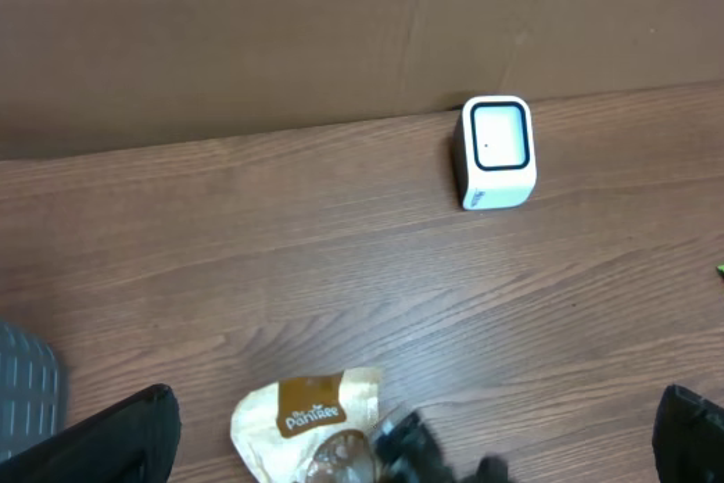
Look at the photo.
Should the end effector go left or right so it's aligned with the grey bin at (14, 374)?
left

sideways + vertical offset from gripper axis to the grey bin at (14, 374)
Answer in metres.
left by 0.321 m / down by 0.175 m

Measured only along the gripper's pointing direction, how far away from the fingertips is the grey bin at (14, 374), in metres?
0.207 m

